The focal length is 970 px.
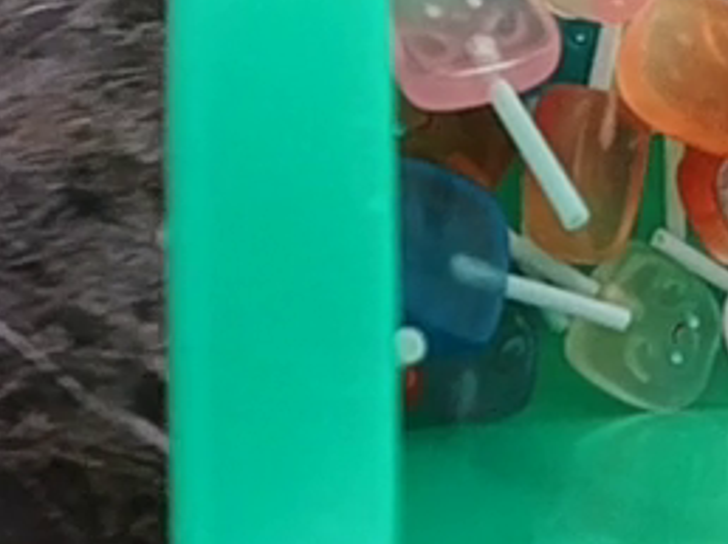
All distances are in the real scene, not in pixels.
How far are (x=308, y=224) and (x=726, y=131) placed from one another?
94 mm

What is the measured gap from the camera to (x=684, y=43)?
12.3 cm

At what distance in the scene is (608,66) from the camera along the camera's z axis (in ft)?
0.407

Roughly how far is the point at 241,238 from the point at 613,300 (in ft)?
0.289

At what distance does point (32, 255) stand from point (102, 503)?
0.046m

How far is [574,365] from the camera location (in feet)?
0.404

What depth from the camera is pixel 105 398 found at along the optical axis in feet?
0.538

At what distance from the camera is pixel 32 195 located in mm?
164

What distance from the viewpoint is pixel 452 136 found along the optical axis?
0.119m

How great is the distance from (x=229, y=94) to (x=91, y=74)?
13.4cm

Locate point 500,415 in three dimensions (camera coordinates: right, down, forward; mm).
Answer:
(17, 18, 119)

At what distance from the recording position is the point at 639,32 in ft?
0.398

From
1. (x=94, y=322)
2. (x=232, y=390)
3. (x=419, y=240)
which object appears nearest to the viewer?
(x=232, y=390)

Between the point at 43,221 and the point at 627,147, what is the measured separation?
100 mm

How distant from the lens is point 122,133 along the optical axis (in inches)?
6.71

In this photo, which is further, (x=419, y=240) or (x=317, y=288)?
(x=419, y=240)

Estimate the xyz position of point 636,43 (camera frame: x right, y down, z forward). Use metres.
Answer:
(0.036, -0.030, 0.121)

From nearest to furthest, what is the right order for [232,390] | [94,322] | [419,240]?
[232,390]
[419,240]
[94,322]

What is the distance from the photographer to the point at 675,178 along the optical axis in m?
0.127

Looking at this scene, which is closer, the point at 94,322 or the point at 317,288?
the point at 317,288

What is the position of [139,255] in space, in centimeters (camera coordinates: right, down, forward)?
(-4.0, -0.3, 16.9)

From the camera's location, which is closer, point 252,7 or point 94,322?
point 252,7
